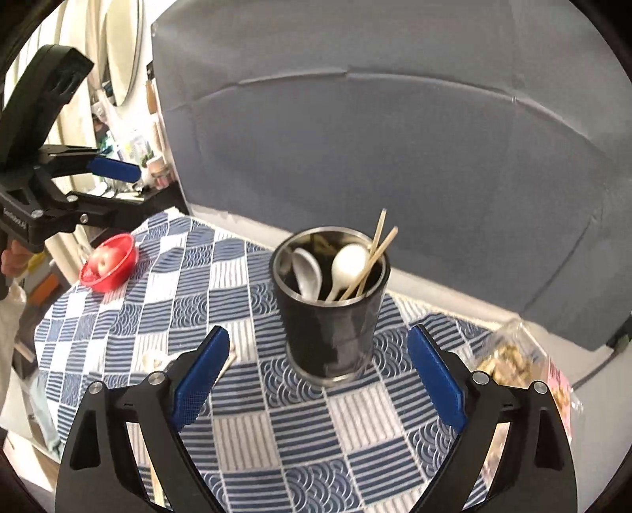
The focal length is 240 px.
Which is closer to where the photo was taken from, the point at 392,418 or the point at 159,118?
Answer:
the point at 392,418
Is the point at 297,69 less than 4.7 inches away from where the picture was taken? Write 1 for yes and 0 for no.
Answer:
0
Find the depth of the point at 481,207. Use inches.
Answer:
10.2 inches
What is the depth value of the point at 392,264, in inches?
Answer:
16.1 inches
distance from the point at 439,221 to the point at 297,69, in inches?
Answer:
11.9 inches
